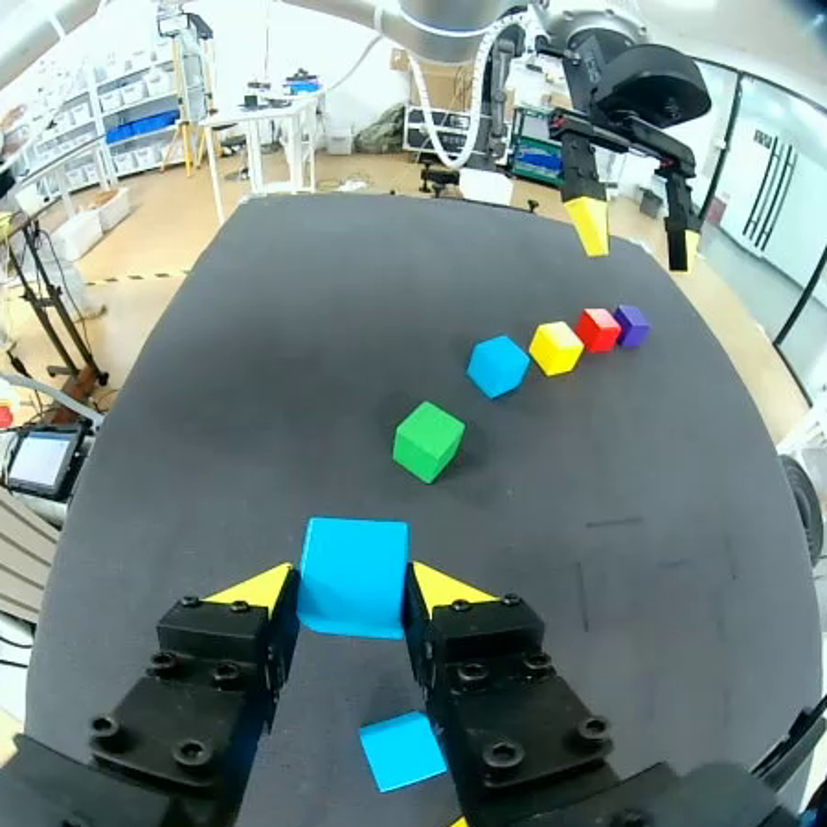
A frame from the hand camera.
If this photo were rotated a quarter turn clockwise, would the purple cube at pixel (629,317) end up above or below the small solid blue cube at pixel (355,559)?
Below.
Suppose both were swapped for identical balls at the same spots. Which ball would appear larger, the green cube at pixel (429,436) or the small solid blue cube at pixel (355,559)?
The small solid blue cube.
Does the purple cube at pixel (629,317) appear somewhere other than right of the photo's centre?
No.
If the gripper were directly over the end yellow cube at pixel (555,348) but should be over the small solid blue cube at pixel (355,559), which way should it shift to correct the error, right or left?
Left.
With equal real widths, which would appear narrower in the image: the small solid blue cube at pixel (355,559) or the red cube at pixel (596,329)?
The red cube.
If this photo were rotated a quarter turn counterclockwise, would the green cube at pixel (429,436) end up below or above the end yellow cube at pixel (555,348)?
Below.
